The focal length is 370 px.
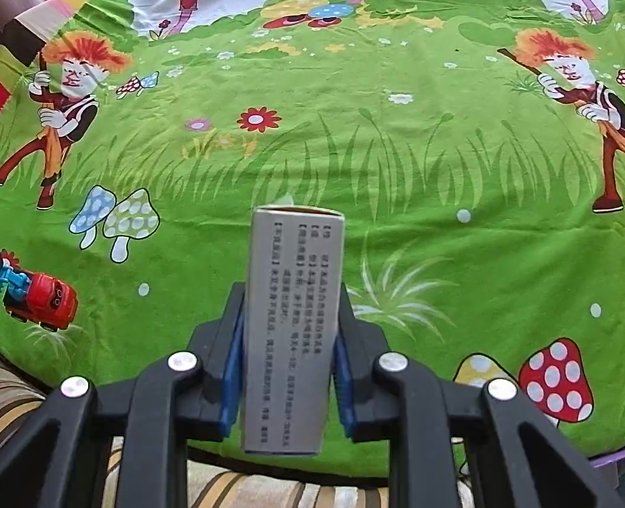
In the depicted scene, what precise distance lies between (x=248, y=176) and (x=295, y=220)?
7.77 inches

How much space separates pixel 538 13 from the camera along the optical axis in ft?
1.07

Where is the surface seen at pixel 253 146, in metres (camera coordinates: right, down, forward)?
(-0.049, -0.089, 0.290)

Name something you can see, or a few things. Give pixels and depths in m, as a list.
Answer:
- tall grey carton (292, 321): 0.094 m

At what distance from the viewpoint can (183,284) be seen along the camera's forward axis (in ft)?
0.81

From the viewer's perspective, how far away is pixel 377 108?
0.951ft

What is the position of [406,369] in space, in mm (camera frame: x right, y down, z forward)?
(22, 28, 81)

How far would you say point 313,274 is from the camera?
0.309ft

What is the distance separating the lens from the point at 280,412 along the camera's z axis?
0.10 metres

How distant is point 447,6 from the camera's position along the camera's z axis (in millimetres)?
353

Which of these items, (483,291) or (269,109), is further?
(269,109)

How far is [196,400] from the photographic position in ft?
0.24

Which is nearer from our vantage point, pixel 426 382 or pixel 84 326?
pixel 426 382

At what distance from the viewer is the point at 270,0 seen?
411mm

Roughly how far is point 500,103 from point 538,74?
79mm

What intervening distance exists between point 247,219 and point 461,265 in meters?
0.15

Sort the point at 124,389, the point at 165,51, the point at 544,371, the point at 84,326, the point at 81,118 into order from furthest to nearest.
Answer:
1. the point at 165,51
2. the point at 81,118
3. the point at 84,326
4. the point at 544,371
5. the point at 124,389

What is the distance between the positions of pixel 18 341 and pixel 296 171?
289 mm
